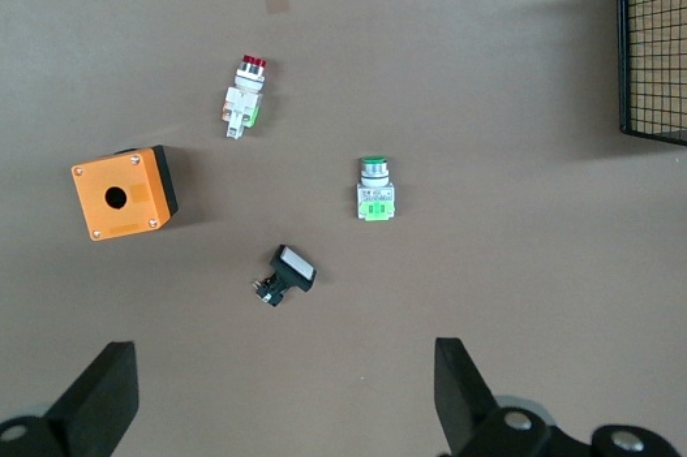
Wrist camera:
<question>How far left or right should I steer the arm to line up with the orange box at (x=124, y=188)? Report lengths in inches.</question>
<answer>7.0 inches left</answer>
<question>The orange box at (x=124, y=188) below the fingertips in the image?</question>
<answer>no</answer>
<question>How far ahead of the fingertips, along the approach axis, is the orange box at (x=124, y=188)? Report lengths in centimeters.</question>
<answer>32.0 centimeters</answer>
